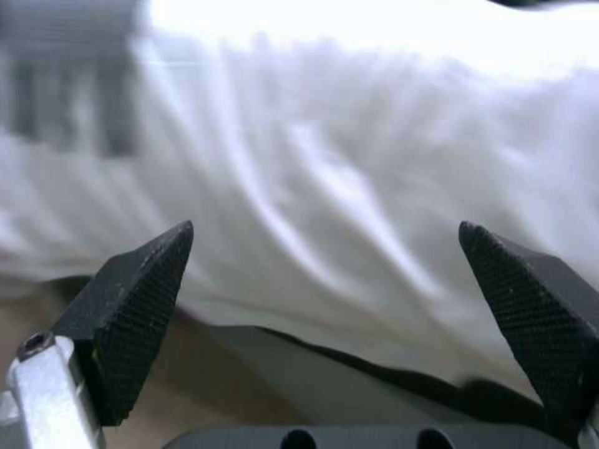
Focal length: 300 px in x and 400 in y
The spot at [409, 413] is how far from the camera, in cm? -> 43.9 centimetres
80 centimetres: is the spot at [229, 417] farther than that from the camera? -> No
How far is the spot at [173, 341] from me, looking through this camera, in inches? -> 26.7 inches
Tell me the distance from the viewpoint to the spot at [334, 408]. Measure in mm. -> 538 millimetres
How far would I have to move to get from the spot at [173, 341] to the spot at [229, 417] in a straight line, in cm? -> 19.4 centimetres
